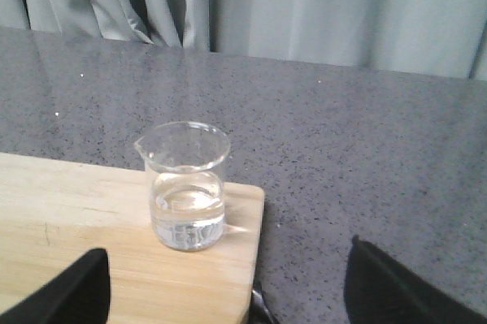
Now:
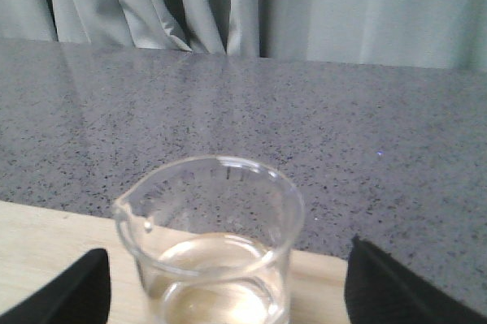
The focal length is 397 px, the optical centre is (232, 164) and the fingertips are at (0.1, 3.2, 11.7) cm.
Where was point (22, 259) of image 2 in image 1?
[58, 190]
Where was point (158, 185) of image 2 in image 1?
[154, 138]
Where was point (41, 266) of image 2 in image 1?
[72, 193]
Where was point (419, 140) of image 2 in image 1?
[320, 119]
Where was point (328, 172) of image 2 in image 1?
[256, 140]
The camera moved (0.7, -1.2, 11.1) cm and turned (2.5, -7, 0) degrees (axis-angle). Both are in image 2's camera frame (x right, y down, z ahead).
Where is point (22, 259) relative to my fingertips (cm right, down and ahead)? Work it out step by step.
In image 1: (58, 190)
Lens distortion: small
Without the rotation = (58, 190) rotated by (-2.5, 7, 0) degrees = (113, 206)
Shift in x = 113 - 22 = 91 px
Pixels from centre = 113 - 232 = -119 px
Depth = (focal length × move right - pixels from centre × move ahead) / shift = (397 × 0.7 - (-119) × 11.1) / 91 = (277.9 - (-1320.9)) / 91 = 1598.8 / 91 = 17.6 cm
Right of the camera = (x - centre x) × depth / focal length = (22 - 232) × 17.6 / 397 = -9.3 cm
Down from the camera = (y - centre y) × depth / focal length = (259 - 164) × 17.6 / 397 = 4.2 cm
Offset = (right, down, depth) - fingertips = (-9.3, 4.2, 17.6) - (0.1, 3.2, 11.7) = (-9.4, 1.0, 5.9) cm
Between the fingers? no
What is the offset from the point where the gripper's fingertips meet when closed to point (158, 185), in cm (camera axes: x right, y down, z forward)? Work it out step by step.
In image 1: (154, 138)
Lens distortion: small
Without the rotation = (154, 138) rotated by (-2.5, 7, 0) degrees = (204, 156)
Shift in x = 204 - 158 = 46 px
Pixels from centre = 204 - 232 = -28 px
Depth = (focal length × move right - pixels from centre × move ahead) / shift = (397 × 0.7 - (-28) × 11.1) / 46 = (277.9 - (-310.8)) / 46 = 588.7 / 46 = 12.8 cm
Right of the camera = (x - centre x) × depth / focal length = (158 - 232) × 12.8 / 397 = -2.4 cm
Down from the camera = (y - centre y) × depth / focal length = (185 - 164) × 12.8 / 397 = 0.7 cm
Offset = (right, down, depth) - fingertips = (-2.4, 0.7, 12.8) - (0.1, 3.2, 11.7) = (-2.5, -2.5, 1.1) cm
Between the fingers? no
